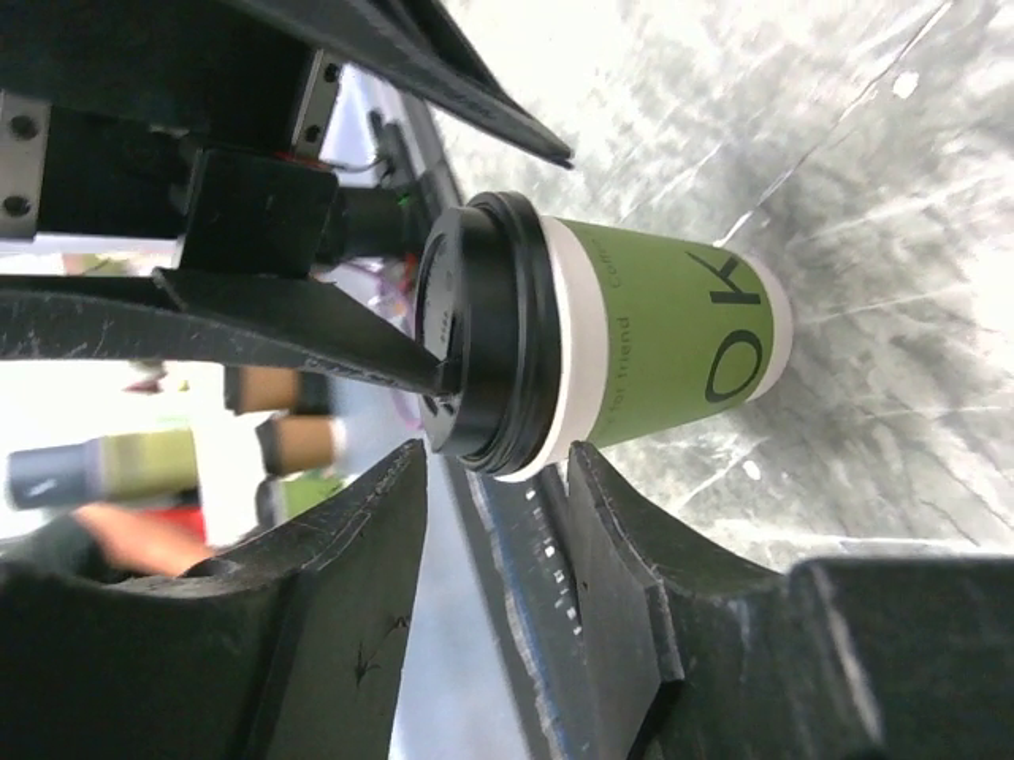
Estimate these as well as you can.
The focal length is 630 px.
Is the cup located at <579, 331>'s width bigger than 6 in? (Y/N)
N

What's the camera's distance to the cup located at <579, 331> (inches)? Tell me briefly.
Measured from the camera, the cup located at <579, 331> is 6.4 in away.

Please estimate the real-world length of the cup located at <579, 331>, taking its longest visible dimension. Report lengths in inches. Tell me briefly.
The span of the cup located at <579, 331> along its longest direction is 4.8 in.

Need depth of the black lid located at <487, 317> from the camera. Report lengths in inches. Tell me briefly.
The z-distance from the camera to the black lid located at <487, 317> is 6.5 in.

